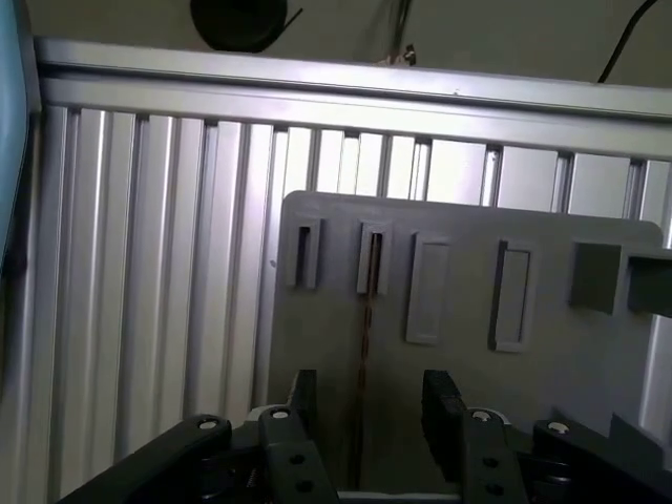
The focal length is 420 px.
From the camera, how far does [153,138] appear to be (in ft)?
0.765

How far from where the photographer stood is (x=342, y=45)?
100.2cm

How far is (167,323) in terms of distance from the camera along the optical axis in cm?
24.0

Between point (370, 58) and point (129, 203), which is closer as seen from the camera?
point (129, 203)

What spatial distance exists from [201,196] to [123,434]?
0.149 m

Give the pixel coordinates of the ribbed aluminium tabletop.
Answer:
[159,274]

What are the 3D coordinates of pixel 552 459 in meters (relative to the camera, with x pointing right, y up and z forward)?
(0.052, -0.049, 0.099)

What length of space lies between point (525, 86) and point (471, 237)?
8.8cm

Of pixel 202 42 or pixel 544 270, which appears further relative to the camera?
pixel 202 42

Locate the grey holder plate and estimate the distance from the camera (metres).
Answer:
(536, 390), 0.226 metres

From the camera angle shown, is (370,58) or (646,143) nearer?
(646,143)

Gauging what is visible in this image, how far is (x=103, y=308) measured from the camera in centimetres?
24.0

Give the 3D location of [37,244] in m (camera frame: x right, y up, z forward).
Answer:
(-0.174, 0.007, 0.239)

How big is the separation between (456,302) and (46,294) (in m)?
0.235

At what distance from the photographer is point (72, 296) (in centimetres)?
24.1

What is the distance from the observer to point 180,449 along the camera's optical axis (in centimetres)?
8.9

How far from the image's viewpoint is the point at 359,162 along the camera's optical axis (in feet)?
0.755

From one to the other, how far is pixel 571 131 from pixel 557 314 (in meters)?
0.100

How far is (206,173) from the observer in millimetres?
235
